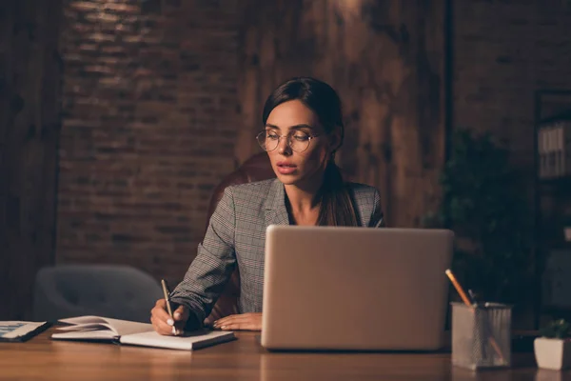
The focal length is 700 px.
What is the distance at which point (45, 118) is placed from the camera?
4664mm

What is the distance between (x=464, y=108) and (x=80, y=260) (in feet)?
9.35

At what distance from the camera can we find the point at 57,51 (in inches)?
184

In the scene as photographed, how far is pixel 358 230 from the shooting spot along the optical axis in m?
1.42

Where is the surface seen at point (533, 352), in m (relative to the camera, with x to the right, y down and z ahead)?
(0.57, 0.37, 1.61)

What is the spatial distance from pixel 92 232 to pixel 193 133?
0.95 metres

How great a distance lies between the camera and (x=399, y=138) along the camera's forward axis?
487 centimetres

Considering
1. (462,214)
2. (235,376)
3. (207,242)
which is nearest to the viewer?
(235,376)

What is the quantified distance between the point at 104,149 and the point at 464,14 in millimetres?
2684

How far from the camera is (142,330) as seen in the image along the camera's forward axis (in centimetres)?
175

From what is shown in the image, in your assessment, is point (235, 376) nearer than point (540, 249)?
Yes

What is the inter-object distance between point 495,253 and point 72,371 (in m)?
3.73

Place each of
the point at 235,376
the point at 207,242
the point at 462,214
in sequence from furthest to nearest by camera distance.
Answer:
the point at 462,214 → the point at 207,242 → the point at 235,376

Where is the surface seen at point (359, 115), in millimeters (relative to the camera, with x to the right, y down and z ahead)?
(511, -518, 4855)

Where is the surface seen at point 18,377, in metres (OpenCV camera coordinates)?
(-0.47, 0.33, 1.24)

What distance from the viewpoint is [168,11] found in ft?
15.6

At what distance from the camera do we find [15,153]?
4645 millimetres

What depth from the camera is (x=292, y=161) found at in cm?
220

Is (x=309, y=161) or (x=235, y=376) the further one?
(x=309, y=161)

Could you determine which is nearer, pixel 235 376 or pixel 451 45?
pixel 235 376

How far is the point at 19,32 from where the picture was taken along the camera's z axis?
4680mm

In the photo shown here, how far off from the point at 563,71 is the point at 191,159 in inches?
107

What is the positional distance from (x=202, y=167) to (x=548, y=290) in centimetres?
250
